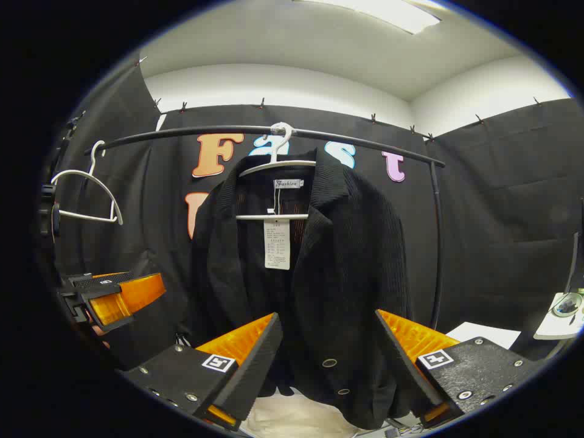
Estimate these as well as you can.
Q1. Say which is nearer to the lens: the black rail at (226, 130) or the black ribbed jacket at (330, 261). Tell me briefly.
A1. The black ribbed jacket sits closer.

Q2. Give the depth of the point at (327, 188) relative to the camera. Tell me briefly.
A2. Around 9.2 inches.

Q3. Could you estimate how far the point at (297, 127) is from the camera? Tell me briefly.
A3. 42.6 inches or so.

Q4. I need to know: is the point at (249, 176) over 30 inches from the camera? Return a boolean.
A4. false

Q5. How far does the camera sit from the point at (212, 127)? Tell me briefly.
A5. Close to 12.7 inches.

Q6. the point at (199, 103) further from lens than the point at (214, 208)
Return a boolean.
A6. true

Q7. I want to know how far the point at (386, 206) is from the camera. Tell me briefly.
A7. The depth is 8.8 inches.

